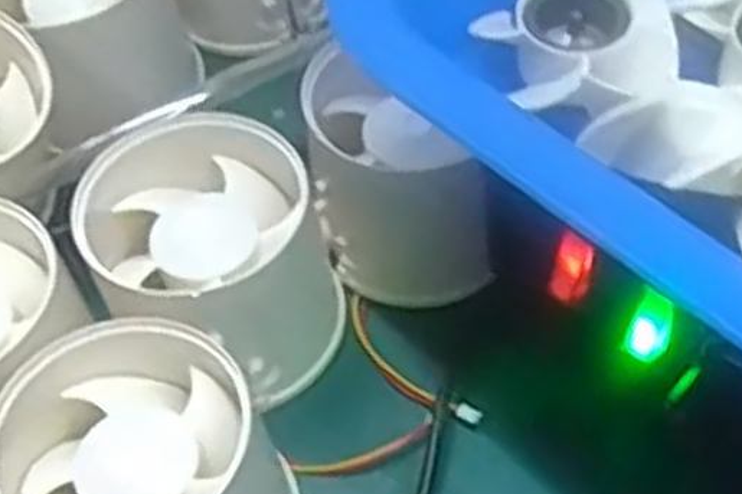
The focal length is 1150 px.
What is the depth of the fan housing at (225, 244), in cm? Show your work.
Edges: (261, 122), (261, 411)
True size: about 6.9 cm
Size in pixels = 411 - 122 = 289 px
Distance = focal length * true size / size in pixels = 1150 * 6.9 / 289 = 27.5 cm
